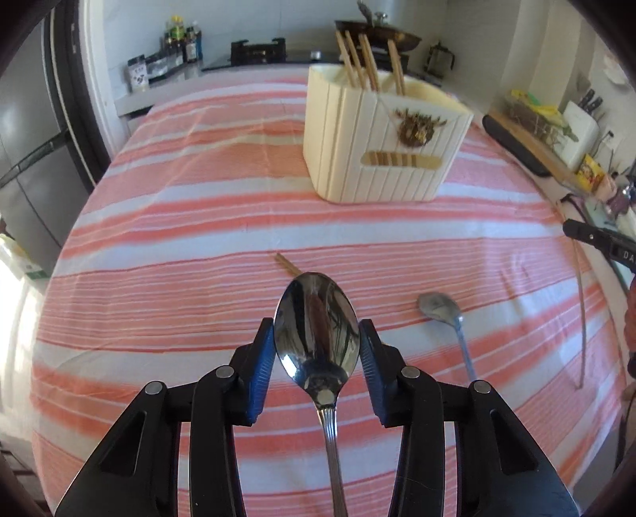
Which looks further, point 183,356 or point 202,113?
point 202,113

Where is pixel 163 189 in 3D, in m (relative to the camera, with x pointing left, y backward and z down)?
(0.187, -0.251, -0.091)

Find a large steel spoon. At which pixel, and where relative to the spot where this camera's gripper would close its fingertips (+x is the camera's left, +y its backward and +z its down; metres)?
[318, 358], offset (-0.001, 0.033, 0.005)

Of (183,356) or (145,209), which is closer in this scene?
(183,356)

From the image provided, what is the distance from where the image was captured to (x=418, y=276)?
0.212 m

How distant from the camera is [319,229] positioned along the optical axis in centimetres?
23.2

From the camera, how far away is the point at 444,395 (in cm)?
6.6

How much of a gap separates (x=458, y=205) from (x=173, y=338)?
13.81 inches

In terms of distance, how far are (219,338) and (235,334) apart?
0.013 meters

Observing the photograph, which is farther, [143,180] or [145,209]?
[143,180]

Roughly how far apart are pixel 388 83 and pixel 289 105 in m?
0.237

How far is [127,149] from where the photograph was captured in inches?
12.84

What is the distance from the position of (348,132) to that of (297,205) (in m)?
0.093

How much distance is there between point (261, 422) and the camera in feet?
0.441

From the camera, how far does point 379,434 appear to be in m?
0.134

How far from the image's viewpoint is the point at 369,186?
0.244m

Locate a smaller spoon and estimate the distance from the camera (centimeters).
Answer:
(439, 308), 18.1 centimeters

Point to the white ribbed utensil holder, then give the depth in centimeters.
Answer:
(377, 167), 22.4 centimeters

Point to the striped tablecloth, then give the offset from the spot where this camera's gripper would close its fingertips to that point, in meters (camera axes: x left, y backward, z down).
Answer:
(179, 239), offset (0.132, -0.081, -0.058)

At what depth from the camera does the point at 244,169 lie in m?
0.278

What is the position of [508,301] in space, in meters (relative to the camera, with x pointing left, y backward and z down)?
(-0.207, -0.203, 0.041)
